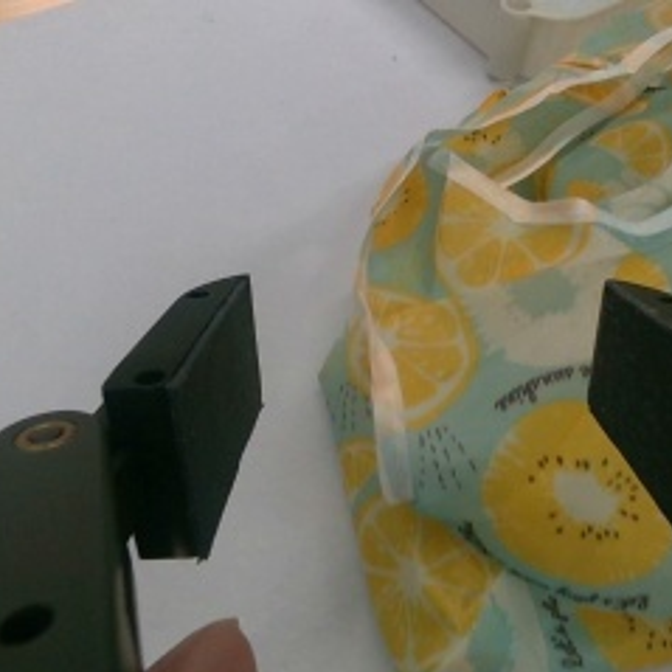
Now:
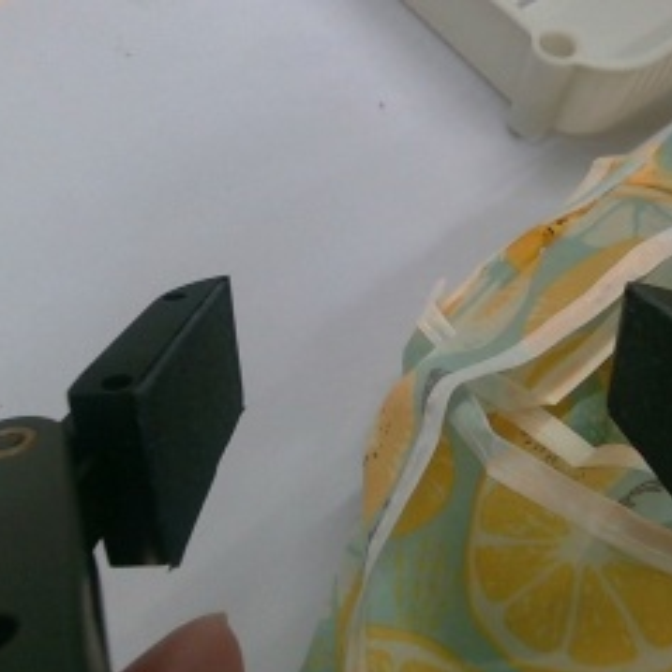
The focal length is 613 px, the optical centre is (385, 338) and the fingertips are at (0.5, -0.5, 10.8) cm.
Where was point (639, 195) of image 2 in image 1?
[562, 69]
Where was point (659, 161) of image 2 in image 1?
[579, 51]
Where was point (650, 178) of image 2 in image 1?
[571, 61]
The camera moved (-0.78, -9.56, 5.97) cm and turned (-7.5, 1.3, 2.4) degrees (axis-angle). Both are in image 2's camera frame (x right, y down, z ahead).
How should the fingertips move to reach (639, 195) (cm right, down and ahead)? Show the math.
In image 1: (562, 69)
Lens distortion: small
Corrected for the turn = (562, 69) rotated by (7.5, -1.3, -2.4) degrees = (545, -39)
Parallax in y = -39 − 195 = -234 px
Pixels from centre = -39 − 338 = -377 px
Depth = (focal length × move down − pixels from centre × move ahead) / parallax = (613 × (-9.56) − (-377) × 5.97) / (-234) = (-5860.28 − (-2250.69)) / (-234) = -3609.59 / (-234) = 15.4 cm
Right of the camera = (x − centre x) × depth / focal length = (639 − 385) × 15.4 / 613 = 6.4 cm
Down from the camera = (y − centre y) × depth / focal length = (195 − 338) × 15.4 / 613 = -3.6 cm
Offset = (right, down, depth) − fingertips = (6.4, -3.6, 15.4) − (0.5, -0.5, 10.8) = (5.9, -3.1, 4.6) cm
Between the fingers? no
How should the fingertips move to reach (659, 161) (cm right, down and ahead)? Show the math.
In image 1: (579, 51)
Lens distortion: small
Corrected for the turn = (579, 51) rotated by (7.5, -1.3, -2.4) degrees = (563, -60)
Parallax in y = -60 − 161 = -221 px
Pixels from centre = -60 − 338 = -398 px
Depth = (focal length × move down − pixels from centre × move ahead) / parallax = (613 × (-9.56) − (-398) × 5.97) / (-221) = (-5860.28 − (-2376.06)) / (-221) = -3484.22 / (-221) = 15.8 cm
Right of the camera = (x − centre x) × depth / focal length = (659 − 385) × 15.8 / 613 = 7.1 cm
Down from the camera = (y − centre y) × depth / focal length = (161 − 338) × 15.8 / 613 = -4.6 cm
Offset = (right, down, depth) − fingertips = (7.1, -4.6, 15.8) − (0.5, -0.5, 10.8) = (6.6, -4.1, 5.0) cm
Between the fingers? no
